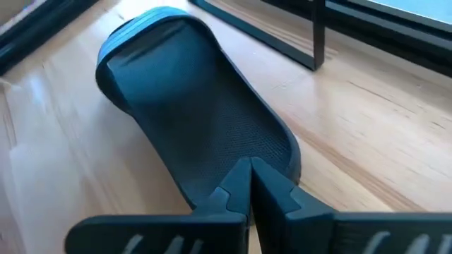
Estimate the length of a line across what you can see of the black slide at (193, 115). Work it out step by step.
Physical size ≈ 9.2 cm
Edge pixels: (154, 146), (243, 77)
Apparent size = √((243 - 154)² + (146 - 77)²) = 113 px
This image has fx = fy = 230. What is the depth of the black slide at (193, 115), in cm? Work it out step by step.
Distance from the camera = focal length × physical size / apparent size = 230 × 9.2 / 113 = 18.7 cm
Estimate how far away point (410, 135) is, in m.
0.14
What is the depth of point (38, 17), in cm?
37.5
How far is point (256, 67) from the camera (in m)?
0.21
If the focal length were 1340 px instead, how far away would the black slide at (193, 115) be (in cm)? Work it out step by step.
Distance from the camera = focal length × physical size / apparent size = 1340 × 9.2 / 113 = 109.1 cm
